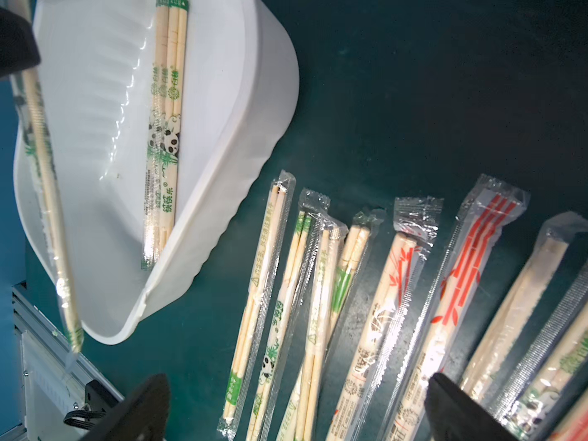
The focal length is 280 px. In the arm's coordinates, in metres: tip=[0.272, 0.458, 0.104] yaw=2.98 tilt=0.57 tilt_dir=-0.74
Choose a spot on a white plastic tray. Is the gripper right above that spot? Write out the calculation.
White plastic tray: at (95, 37)
Going straight down, the gripper lands at: (361, 305)
Gap right in the image ≈ -0.190 m
Gap up in the image ≈ 0.165 m
Image right, in the arm's axes = (cos(yaw), sin(yaw)) = (cos(2.98), sin(2.98)) = (-0.987, 0.161)
Image up, in the arm's axes = (-sin(yaw), cos(yaw)) = (-0.161, -0.987)
Move = gap right × image right + gap up × image up = -0.190 × (-0.987, 0.161) + 0.165 × (-0.161, -0.987) = (0.161, -0.193) m
Goal = tip + move = (0.272, 0.458) + (0.161, -0.193) = (0.433, 0.265) m
Length of the move = √(0.161² + (-0.193)²) = 0.251 m
Lined up (within 0.02 m)? 0.251 ≥ 0.02, so no
